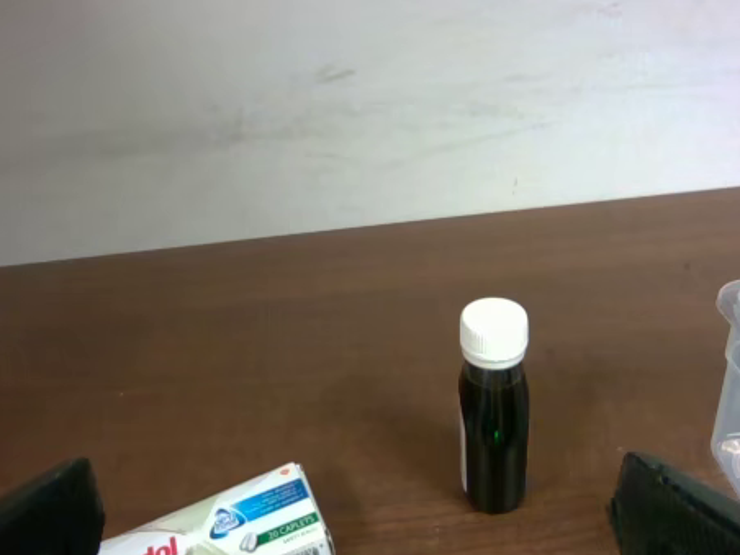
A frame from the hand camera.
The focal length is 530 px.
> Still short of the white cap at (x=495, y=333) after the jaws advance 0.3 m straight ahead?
no
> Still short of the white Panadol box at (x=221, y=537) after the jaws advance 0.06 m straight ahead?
yes
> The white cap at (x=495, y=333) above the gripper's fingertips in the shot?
Yes.
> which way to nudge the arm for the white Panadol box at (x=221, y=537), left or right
From what I can see, left.
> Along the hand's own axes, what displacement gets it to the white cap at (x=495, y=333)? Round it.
In gripper coordinates, the offset from the fingertips to the white cap at (x=495, y=333) is 6 cm right, 5 cm down and 13 cm forward.
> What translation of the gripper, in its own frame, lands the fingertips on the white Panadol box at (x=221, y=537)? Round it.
You'd move 7 cm left, 14 cm down and 10 cm forward.
